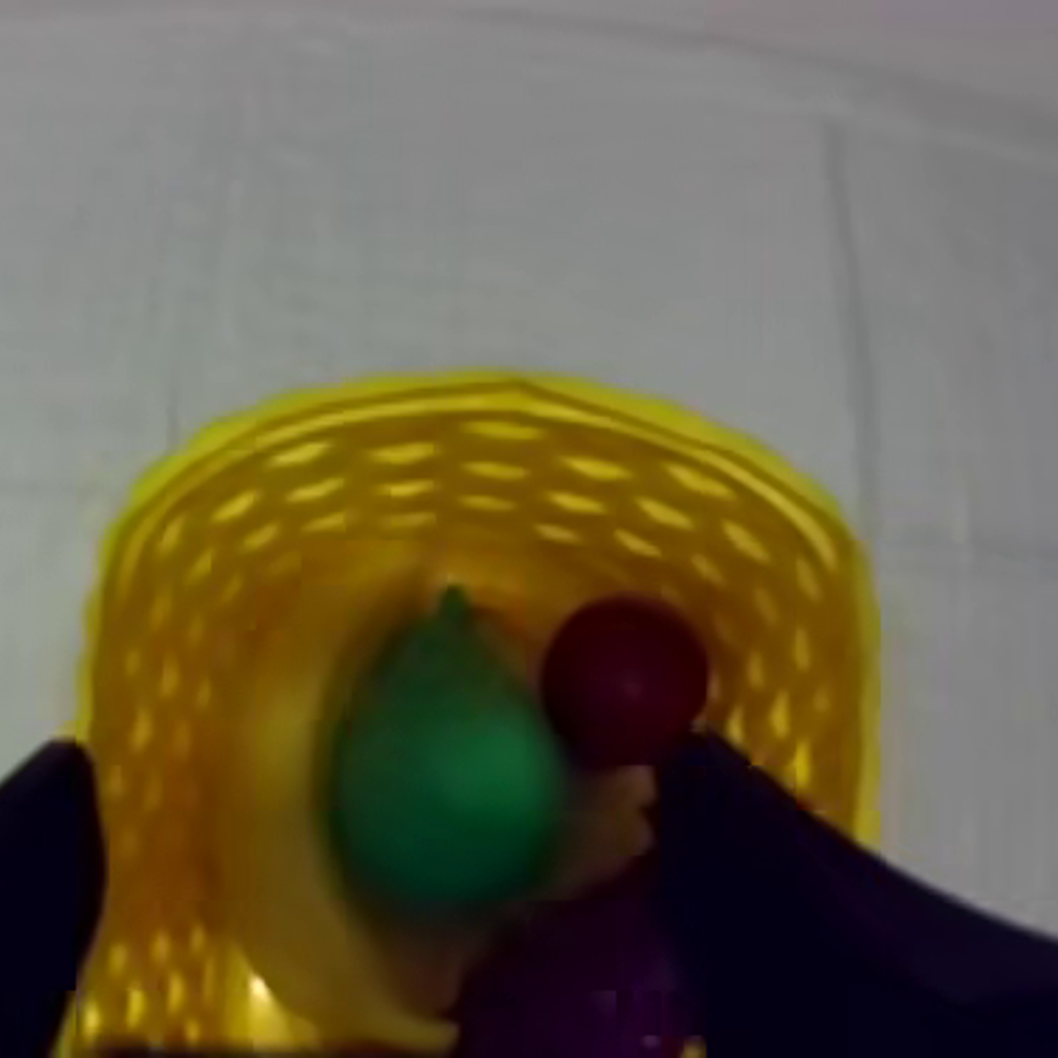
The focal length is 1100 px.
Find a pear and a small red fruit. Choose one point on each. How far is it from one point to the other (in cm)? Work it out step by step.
Pear: pixel (431, 823), depth ≈ 26.9 cm
Small red fruit: pixel (623, 676), depth ≈ 28.8 cm
Difference in the image plane ≈ 6.2 cm
Depth difference = 28.8 − 26.9 = 1.9 cm
Total distance = √(difference in the image plane² + depth difference²) = √(6.2² + 1.9²) = 6.5 cm
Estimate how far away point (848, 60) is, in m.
0.393
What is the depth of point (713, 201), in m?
0.379
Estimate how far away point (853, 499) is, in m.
0.352
